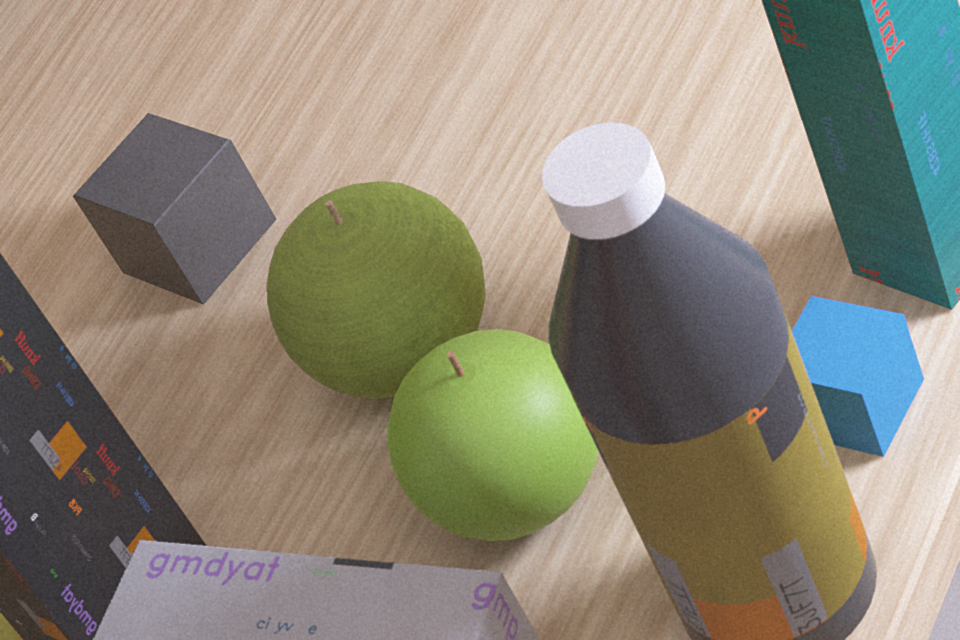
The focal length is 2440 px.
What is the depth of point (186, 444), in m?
0.910
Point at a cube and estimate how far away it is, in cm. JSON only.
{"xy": [859, 371], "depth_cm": 78.2}
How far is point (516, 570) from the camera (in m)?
0.820
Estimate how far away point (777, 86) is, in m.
0.930
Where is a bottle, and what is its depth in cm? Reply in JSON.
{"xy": [700, 403], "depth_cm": 66.6}
